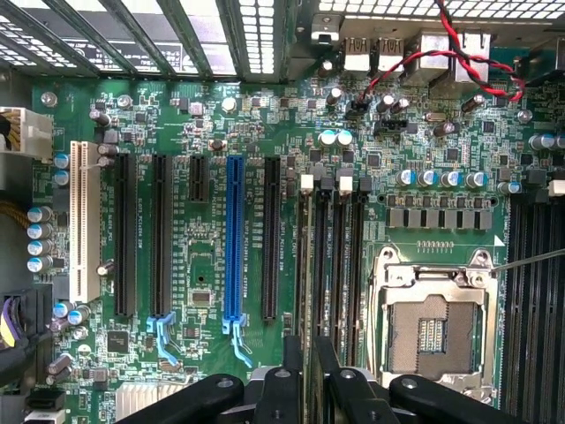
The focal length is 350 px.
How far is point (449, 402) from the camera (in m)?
0.085
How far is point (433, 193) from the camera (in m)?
0.204
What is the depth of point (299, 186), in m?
0.202
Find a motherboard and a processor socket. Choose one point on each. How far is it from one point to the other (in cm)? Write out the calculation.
Motherboard: pixel (230, 218), depth ~ 19.3 cm
Processor socket: pixel (433, 315), depth ~ 20.4 cm
Offset across the image ~ 13.1 cm
Depth offset = 20.4 - 19.3 = 1.1 cm
Total distance = sqrt(offset across the image**2 + depth offset**2) = sqrt(13.1**2 + 1.1**2) = 13.1 cm
